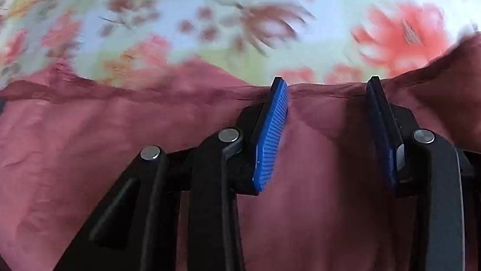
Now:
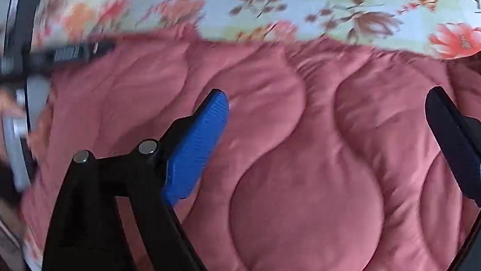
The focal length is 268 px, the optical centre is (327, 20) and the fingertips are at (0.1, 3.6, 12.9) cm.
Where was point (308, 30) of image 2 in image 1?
[182, 47]
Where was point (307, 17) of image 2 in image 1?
[182, 26]
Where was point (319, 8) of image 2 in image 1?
[197, 9]
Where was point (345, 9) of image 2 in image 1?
[231, 6]
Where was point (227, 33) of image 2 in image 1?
[98, 63]
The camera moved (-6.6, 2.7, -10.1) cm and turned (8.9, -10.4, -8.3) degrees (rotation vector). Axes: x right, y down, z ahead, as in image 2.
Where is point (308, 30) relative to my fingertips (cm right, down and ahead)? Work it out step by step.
In image 1: (182, 47)
Lens distortion: too large to triangulate
Depth ≈ 31.4 cm
Right of the camera = (x - centre x) · depth / focal length = (308 - 327) · 31.4 / 268 = -2.2 cm
Down from the camera = (y - centre y) · depth / focal length = (30 - 20) · 31.4 / 268 = 1.2 cm
Offset = (right, down, depth) - fingertips = (-2.2, 1.2, 31.4) - (0.1, 3.6, 12.9) = (-2.3, -2.4, 18.5) cm
Between the fingers? no
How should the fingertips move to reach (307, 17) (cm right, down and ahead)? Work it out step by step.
In image 1: (182, 26)
Lens distortion: too large to triangulate
Depth ≈ 33.3 cm
Right of the camera = (x - centre x) · depth / focal length = (307 - 327) · 33.3 / 268 = -2.5 cm
Down from the camera = (y - centre y) · depth / focal length = (17 - 20) · 33.3 / 268 = -0.4 cm
Offset = (right, down, depth) - fingertips = (-2.5, -0.4, 33.3) - (0.1, 3.6, 12.9) = (-2.6, -4.0, 20.4) cm
Between the fingers? no
